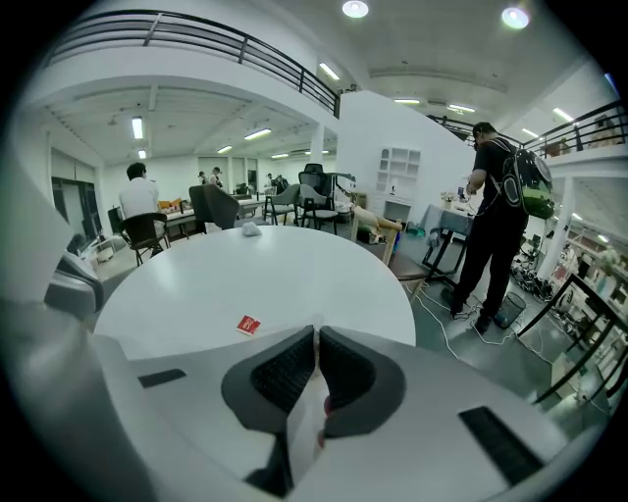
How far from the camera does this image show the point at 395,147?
9.696 ft

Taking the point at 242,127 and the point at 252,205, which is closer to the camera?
the point at 252,205

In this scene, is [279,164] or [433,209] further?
[279,164]

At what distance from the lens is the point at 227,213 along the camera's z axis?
1060 mm

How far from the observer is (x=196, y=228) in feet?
6.592

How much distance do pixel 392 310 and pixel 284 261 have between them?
19.7cm

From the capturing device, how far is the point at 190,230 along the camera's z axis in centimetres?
193.5

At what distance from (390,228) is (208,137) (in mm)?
5968

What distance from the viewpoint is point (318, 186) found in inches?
102.91

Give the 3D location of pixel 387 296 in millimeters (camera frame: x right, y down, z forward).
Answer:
(105, 66, 206)

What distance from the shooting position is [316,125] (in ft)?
10.093

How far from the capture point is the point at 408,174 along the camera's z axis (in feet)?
9.970

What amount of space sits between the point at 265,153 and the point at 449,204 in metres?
5.961

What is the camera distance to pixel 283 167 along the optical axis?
5502mm

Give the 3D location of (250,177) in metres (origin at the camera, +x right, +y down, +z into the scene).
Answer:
(-2.546, -2.859, 5.051)

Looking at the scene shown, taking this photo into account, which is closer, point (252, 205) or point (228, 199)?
point (228, 199)

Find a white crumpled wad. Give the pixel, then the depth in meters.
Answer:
[250,229], 0.371 meters

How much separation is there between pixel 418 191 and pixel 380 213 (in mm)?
1112
